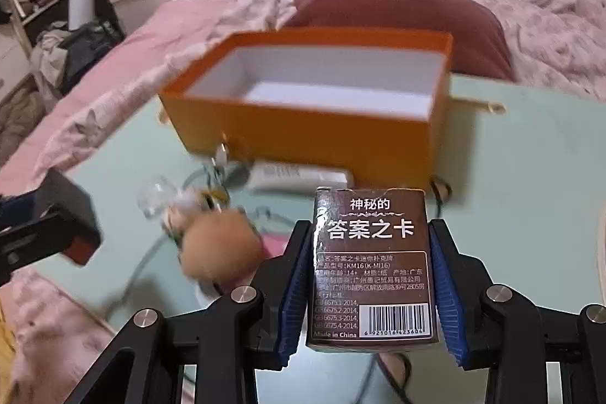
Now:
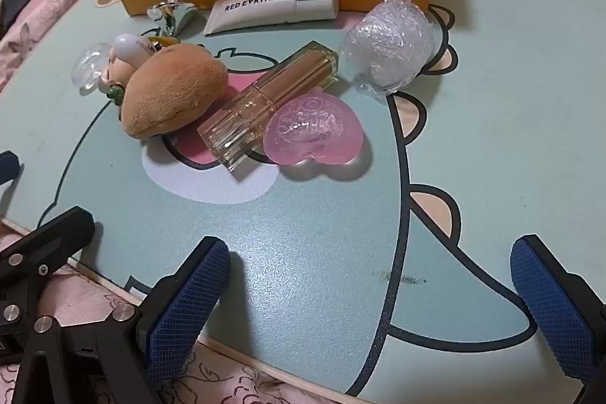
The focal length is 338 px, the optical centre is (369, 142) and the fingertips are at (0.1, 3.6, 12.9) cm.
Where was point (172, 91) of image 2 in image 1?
[219, 258]
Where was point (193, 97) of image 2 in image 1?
[234, 265]
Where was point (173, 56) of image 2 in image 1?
[220, 228]
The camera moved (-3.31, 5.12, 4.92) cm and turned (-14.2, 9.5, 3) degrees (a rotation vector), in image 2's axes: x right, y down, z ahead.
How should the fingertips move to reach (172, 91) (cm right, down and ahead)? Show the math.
In image 1: (219, 258)
Lens distortion: too large to triangulate
Estimated depth ≈ 12.1 cm
Right of the camera ≈ -8.1 cm
Down from the camera ≈ -2.1 cm
From the fingertips = (right, down, depth) - fingertips = (-8.1, -2.1, 12.1) - (0.1, 3.6, 12.9) = (-8.2, -5.7, -0.8) cm
Between the fingers? no
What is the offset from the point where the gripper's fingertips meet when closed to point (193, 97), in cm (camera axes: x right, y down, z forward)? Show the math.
In image 1: (234, 265)
Lens distortion: too large to triangulate
Estimated depth ≈ 12.7 cm
Right of the camera ≈ -7.4 cm
Down from the camera ≈ -1.9 cm
From the fingertips = (right, down, depth) - fingertips = (-7.4, -1.9, 12.7) - (0.1, 3.6, 12.9) = (-7.5, -5.5, -0.2) cm
Between the fingers? no
